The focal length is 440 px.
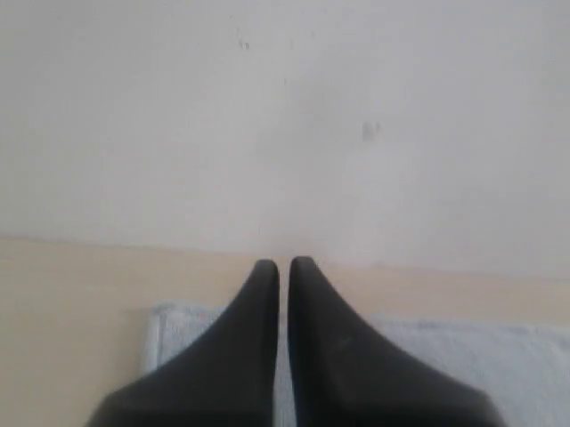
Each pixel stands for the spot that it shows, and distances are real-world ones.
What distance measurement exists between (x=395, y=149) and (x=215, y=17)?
1.023 ft

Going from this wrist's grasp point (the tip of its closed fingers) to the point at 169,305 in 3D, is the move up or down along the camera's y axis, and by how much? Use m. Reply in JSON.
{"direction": "down", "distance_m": 0.105}

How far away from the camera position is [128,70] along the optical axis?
0.550 metres

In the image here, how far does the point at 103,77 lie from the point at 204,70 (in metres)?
0.124

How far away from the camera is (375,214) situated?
69.8cm

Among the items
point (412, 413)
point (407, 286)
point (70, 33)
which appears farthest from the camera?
point (407, 286)

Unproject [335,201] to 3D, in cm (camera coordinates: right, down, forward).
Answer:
(8.0, 1.2, 67.6)

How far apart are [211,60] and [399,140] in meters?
0.291

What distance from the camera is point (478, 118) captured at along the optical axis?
2.131 feet

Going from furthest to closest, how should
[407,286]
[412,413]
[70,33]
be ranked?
[407,286], [70,33], [412,413]

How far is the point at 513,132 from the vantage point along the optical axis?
26.30 inches

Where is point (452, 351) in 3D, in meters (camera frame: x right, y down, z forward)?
(0.207, 0.193, 0.541)

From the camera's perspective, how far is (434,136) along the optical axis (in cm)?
65.2

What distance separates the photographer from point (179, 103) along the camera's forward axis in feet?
1.891

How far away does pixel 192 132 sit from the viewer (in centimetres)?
59.6

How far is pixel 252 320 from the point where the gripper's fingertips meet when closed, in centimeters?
3.9

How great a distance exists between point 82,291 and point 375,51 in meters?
0.481

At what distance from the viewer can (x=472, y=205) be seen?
2.353 feet

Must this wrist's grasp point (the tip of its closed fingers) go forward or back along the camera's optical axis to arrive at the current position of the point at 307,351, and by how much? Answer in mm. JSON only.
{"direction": "back", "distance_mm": 41}

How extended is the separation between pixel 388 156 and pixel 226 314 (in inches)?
23.57

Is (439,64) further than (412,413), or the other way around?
(439,64)

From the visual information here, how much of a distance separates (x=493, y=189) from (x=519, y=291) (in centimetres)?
19.1

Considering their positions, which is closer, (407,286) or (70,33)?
(70,33)

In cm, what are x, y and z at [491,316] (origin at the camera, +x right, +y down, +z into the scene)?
(30.6, 18.0, 65.1)

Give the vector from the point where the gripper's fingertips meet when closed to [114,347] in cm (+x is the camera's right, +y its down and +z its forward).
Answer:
(-17.6, 12.7, 33.8)

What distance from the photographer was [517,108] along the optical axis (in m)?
0.651
